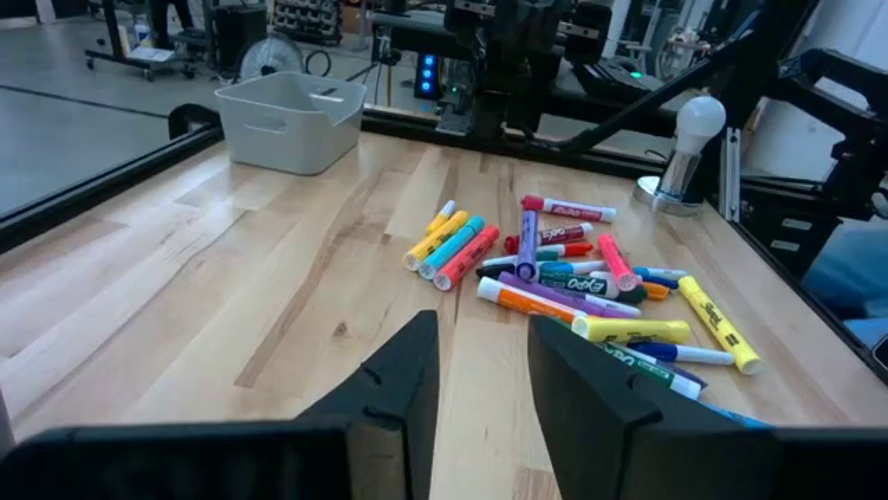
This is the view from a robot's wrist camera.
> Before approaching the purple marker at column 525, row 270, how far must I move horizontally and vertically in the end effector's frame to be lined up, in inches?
Right: 2 in and down: 4 in.
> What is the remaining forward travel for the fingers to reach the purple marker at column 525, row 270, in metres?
0.28 m.
